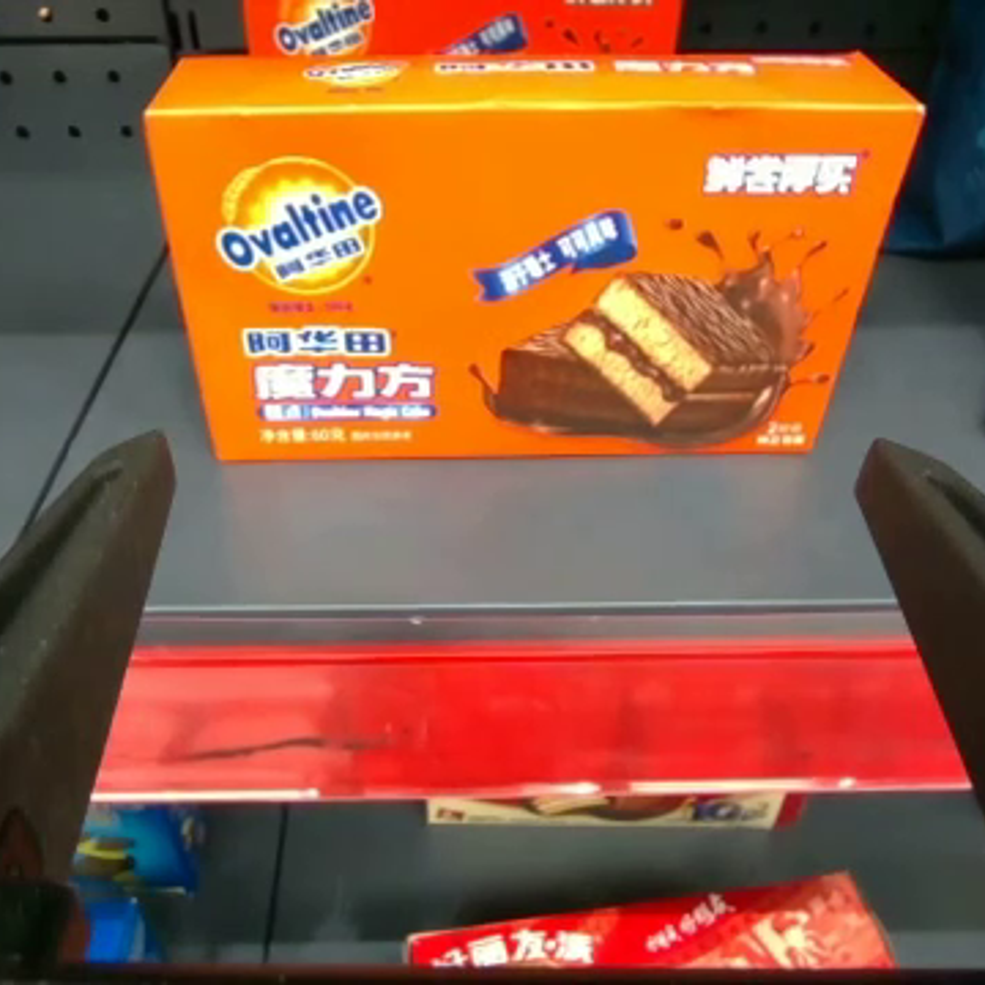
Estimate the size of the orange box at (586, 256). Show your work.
Real size ≈ 18.3 cm
Edges: (174, 259), (874, 255)
Apparent size = √((874 − 174)² + (259 − 255)²) = 700 px
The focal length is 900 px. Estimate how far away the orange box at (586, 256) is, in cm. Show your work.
Distance = focal length × real size ÷ apparent size = 900 × 18.3 ÷ 700 = 23.5 cm
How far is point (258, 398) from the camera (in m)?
0.259
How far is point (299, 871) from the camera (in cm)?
61.6
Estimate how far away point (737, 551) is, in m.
0.246
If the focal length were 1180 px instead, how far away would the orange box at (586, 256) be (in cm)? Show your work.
Distance = focal length × real size ÷ apparent size = 1180 × 18.3 ÷ 700 = 30.8 cm
